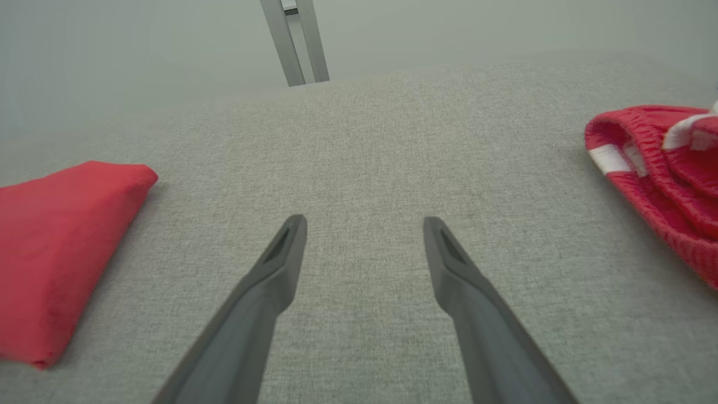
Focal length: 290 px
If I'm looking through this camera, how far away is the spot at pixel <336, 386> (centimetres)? Depth: 12.0 cm.
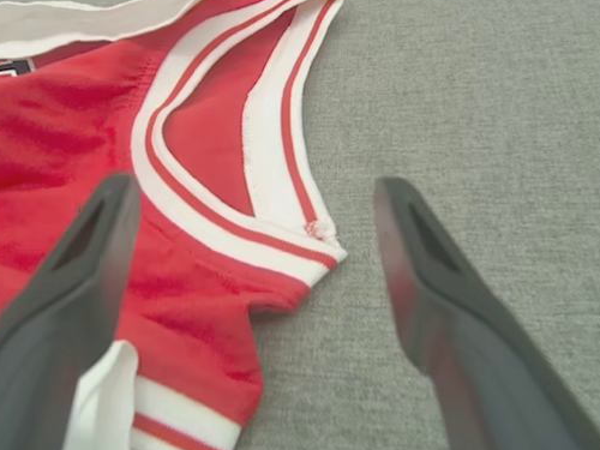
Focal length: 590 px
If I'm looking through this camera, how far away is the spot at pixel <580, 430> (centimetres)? Depth: 7.1 cm.
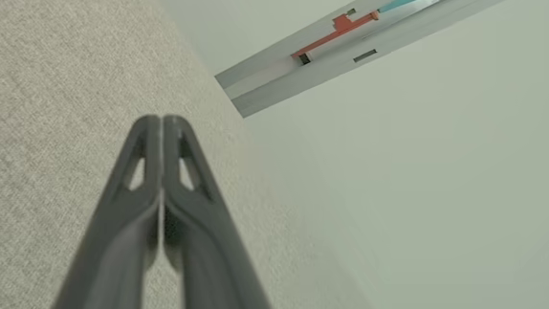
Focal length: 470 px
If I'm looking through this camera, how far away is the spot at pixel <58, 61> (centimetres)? Depth: 23.6 cm.
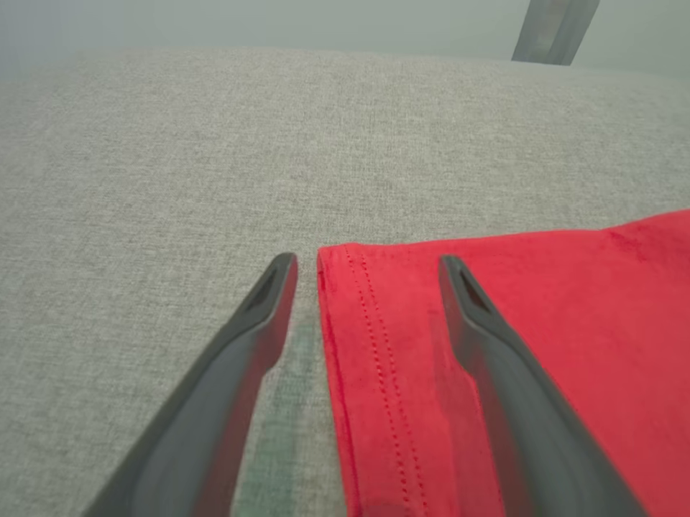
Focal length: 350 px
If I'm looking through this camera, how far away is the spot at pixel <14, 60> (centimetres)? Depth: 58.9 cm.
